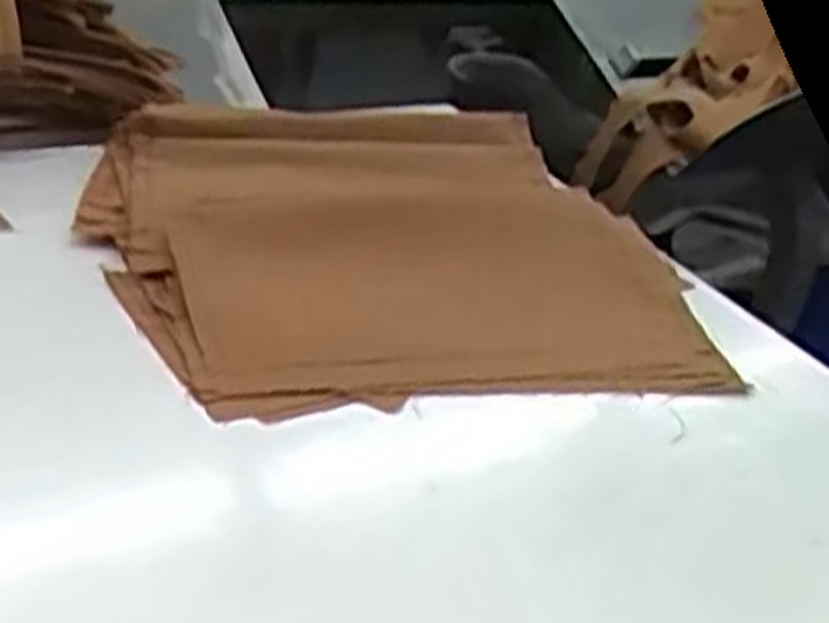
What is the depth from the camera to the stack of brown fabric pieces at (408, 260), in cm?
53.2
